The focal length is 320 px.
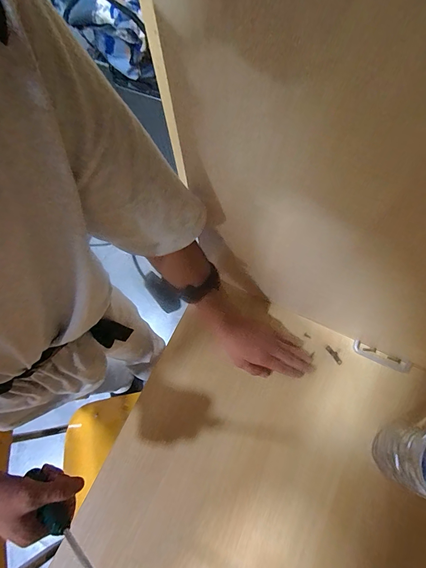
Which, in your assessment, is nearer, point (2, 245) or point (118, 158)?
point (2, 245)

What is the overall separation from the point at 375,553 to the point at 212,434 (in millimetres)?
315

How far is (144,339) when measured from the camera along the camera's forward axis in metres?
0.822

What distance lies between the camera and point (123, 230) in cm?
33.0

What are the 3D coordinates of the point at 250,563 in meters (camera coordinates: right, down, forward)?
(0.058, 0.432, 0.493)

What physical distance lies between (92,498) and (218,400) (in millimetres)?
252

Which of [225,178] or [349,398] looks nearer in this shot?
[225,178]

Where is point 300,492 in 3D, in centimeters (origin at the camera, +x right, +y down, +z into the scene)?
(14.2, 33.9, 51.9)

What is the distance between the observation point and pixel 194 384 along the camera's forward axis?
0.584 meters

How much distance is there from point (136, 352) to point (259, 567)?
19.51 inches

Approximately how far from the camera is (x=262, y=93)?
0.229 metres

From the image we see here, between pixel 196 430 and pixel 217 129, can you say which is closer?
pixel 217 129

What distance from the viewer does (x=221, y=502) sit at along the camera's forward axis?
523mm

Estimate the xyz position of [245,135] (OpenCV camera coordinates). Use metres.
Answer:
(0.028, -0.126, 0.270)

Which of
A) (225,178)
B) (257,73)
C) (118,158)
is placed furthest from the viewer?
(225,178)

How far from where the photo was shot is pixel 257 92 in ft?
0.753

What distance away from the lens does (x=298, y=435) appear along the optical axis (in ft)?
1.783

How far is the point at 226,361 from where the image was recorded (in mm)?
593

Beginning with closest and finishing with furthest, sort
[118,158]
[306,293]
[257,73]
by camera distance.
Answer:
1. [257,73]
2. [118,158]
3. [306,293]

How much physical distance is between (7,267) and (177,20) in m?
0.209

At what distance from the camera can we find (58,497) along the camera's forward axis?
36.7cm

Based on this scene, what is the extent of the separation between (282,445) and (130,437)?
26.2 cm

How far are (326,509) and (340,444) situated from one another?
0.103 m
